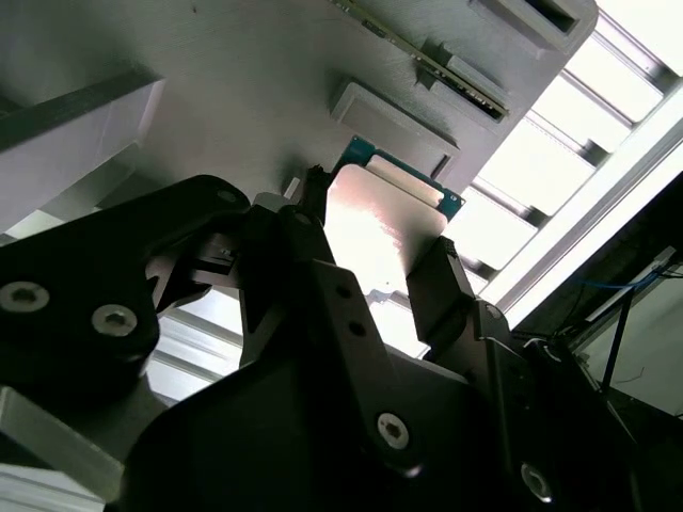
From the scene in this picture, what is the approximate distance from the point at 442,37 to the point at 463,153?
50 mm

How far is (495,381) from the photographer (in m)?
0.09

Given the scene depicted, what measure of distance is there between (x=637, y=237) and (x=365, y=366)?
1253 millimetres

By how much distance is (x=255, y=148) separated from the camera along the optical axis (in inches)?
7.54

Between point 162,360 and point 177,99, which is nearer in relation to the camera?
point 177,99

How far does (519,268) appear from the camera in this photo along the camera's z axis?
23.5 centimetres

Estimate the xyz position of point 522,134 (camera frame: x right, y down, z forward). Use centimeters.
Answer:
(8.4, -5.5, 19.4)

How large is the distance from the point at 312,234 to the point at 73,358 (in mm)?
63

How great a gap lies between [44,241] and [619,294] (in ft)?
3.74

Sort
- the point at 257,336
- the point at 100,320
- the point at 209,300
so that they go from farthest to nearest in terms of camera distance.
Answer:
1. the point at 209,300
2. the point at 257,336
3. the point at 100,320

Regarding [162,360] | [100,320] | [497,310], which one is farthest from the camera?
[162,360]

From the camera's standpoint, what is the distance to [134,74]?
17.2cm

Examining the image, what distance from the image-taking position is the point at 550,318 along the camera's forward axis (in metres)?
1.21

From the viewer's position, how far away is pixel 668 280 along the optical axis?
1.05 meters

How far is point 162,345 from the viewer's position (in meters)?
0.27

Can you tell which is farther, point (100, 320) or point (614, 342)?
point (614, 342)

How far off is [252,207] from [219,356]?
182mm

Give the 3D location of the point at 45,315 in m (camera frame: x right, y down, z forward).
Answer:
(-0.043, 0.009, 0.060)

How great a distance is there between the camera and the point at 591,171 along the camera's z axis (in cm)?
20.5

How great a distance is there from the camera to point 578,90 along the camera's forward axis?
185mm

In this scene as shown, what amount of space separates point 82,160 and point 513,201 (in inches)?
7.49

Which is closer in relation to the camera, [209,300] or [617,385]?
[209,300]

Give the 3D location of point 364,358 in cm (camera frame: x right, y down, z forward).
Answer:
(0.4, 1.8, 7.4)
